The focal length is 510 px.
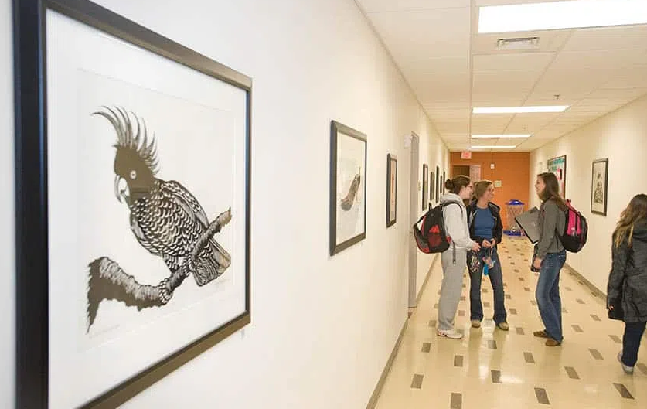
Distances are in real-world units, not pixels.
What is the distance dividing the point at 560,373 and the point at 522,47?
111 inches

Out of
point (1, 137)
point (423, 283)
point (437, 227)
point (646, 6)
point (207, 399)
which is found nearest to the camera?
point (1, 137)

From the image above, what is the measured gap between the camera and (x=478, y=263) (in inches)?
224

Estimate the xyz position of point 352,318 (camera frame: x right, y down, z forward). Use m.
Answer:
(0.17, 0.69, 3.10)

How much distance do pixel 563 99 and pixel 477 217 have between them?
1.98 meters

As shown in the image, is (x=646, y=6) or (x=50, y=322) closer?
(x=50, y=322)

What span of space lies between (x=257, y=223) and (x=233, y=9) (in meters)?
0.66

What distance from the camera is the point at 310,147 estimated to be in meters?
2.22

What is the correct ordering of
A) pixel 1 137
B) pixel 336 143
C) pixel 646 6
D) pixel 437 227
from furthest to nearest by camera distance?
pixel 437 227 → pixel 646 6 → pixel 336 143 → pixel 1 137

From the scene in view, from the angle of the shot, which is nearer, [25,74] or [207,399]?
[25,74]

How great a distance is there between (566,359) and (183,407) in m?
4.59

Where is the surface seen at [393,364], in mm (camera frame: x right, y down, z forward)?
(649, 1477, 4710)

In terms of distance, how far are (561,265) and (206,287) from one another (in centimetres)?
464

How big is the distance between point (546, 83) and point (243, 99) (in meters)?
4.72

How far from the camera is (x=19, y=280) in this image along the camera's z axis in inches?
30.9

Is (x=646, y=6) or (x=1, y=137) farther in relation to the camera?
(x=646, y=6)

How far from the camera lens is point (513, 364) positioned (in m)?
4.73

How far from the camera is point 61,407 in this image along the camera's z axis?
862 millimetres

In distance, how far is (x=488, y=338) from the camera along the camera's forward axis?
18.0ft

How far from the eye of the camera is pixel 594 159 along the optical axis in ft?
27.2

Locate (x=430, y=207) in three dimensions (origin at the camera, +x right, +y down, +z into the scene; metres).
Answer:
(1.79, 0.05, 8.53)

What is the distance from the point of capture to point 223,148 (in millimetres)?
1387

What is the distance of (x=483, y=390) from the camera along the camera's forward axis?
4152 mm
